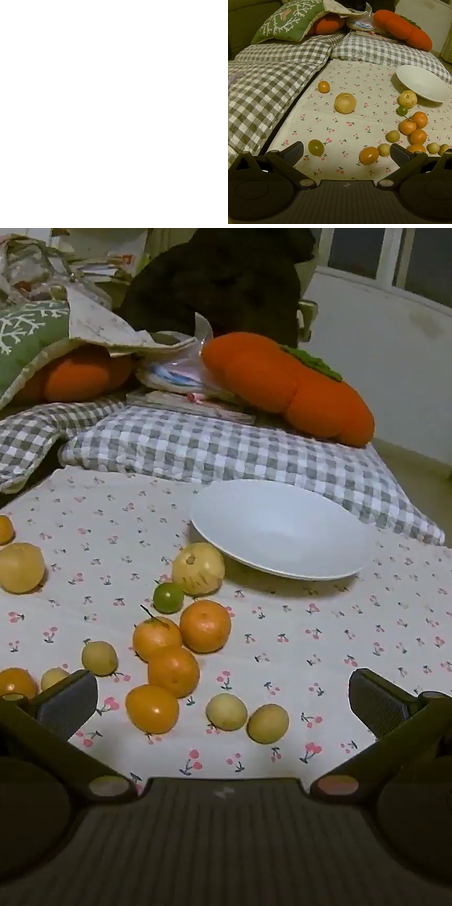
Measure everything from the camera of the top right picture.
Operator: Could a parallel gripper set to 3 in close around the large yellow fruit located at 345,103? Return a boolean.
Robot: true
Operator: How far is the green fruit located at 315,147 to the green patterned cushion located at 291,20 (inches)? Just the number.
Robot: 20.0
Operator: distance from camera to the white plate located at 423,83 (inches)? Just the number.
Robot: 17.1
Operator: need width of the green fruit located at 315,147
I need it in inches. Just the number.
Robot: 1.3
